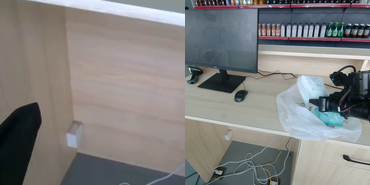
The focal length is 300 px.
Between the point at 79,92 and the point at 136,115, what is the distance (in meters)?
0.23

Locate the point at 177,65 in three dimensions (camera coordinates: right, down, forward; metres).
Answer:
(0.276, -0.087, 0.952)

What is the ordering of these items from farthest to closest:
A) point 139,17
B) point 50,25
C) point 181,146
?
point 181,146 → point 50,25 → point 139,17

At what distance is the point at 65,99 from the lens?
3.697 feet

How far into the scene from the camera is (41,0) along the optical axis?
0.44m

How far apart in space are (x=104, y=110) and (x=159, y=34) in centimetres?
38.9

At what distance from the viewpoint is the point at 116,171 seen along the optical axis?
4.220ft

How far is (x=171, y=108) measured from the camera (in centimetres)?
105.9

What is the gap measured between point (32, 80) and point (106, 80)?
0.996 ft

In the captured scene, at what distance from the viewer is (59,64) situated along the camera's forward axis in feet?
3.32

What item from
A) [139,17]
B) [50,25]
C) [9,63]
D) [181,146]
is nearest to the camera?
[139,17]

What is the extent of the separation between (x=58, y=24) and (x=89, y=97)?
31.7 centimetres

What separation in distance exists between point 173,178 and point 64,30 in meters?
0.75

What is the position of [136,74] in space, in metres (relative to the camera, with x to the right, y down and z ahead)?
(0.154, -0.060, 1.026)

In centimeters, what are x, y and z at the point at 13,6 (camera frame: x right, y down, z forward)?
(-17.0, -18.9, 71.8)

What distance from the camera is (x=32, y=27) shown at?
0.81 metres

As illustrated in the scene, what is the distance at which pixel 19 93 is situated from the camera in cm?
81.9

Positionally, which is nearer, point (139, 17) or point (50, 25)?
point (139, 17)

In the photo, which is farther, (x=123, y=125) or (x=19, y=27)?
(x=123, y=125)

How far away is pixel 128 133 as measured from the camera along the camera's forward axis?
120.5 centimetres

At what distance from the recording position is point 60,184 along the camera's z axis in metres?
1.27

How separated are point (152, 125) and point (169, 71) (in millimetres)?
259

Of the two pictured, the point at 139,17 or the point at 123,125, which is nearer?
the point at 139,17
